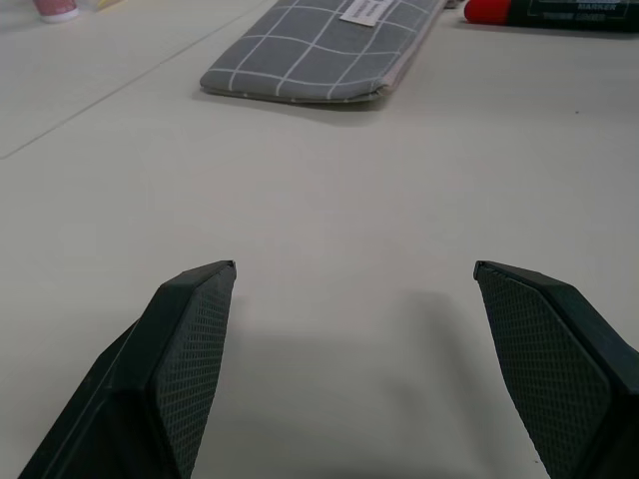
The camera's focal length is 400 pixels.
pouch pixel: (x=320, y=51)
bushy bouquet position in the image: not visible
